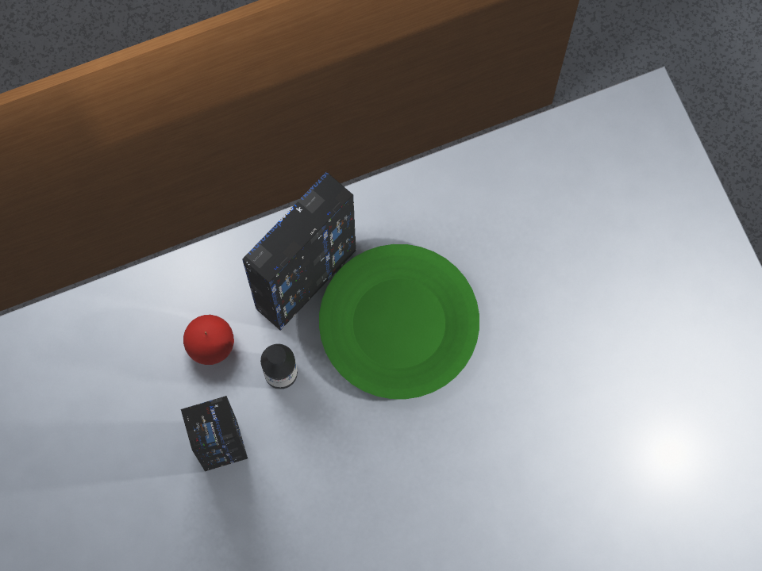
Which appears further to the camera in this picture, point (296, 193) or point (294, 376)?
point (296, 193)

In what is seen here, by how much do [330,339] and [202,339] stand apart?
21.5 centimetres

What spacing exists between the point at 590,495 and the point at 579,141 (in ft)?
2.028

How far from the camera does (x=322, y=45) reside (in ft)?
9.828

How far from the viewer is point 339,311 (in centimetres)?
274.3

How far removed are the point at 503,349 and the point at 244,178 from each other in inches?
37.25

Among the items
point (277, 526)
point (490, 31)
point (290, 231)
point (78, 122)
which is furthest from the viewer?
point (490, 31)

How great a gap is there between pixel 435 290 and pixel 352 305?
14.3cm

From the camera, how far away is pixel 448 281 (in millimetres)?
2755

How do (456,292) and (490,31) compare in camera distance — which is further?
(490,31)

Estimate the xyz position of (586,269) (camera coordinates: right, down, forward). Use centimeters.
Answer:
(35.0, -2.8, 277.6)

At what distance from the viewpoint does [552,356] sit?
2.734 meters

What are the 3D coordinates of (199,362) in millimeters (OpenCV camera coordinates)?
(-299, 127, 2689)

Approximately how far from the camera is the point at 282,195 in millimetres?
3657

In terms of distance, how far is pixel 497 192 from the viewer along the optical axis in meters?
2.814

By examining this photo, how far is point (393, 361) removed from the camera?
2.727m

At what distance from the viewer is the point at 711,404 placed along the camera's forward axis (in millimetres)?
2711

